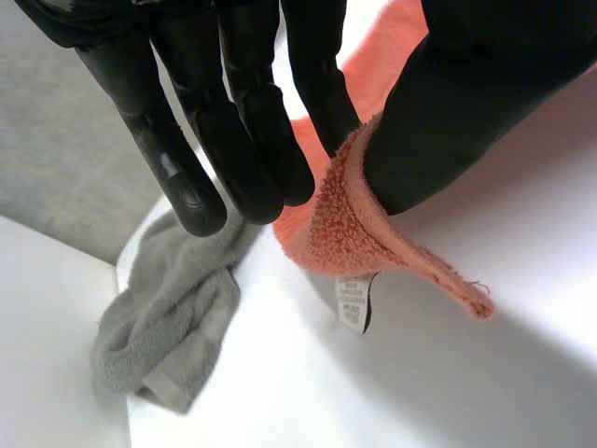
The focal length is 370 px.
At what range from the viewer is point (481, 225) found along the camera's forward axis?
0.795 ft

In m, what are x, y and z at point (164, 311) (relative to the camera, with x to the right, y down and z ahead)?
(-0.137, 0.085, 0.370)

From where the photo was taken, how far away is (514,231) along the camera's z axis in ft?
0.744

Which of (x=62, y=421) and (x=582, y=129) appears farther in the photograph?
(x=62, y=421)

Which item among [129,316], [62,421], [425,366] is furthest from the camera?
[129,316]

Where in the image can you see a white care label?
(352, 304)

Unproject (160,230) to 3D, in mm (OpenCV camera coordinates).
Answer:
(-193, 4, 510)

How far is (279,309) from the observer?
1.092ft

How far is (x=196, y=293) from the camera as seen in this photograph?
38.1 centimetres

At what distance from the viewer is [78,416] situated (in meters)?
0.385

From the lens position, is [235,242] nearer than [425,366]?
No

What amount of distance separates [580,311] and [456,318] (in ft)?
0.204

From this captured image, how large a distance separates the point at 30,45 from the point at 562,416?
30.48 inches

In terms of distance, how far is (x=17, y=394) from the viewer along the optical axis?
1.193 feet

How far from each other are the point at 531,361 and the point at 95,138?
28.33 inches

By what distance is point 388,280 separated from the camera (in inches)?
10.60

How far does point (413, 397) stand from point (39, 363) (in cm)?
41.6

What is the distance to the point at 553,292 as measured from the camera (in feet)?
0.641
